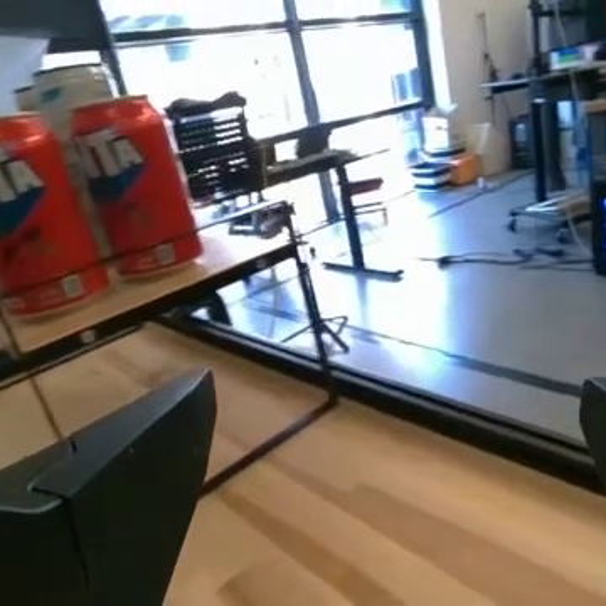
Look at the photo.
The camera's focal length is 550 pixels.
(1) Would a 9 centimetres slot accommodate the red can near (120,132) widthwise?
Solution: yes
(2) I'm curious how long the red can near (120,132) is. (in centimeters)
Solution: 11.9 centimetres
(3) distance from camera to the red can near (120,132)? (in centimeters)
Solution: 35.8 centimetres
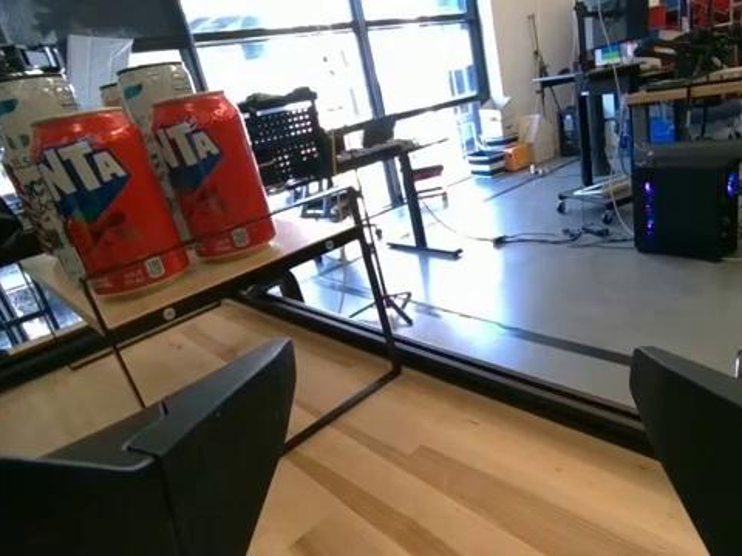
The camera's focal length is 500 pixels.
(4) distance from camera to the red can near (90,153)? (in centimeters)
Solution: 31.1 centimetres
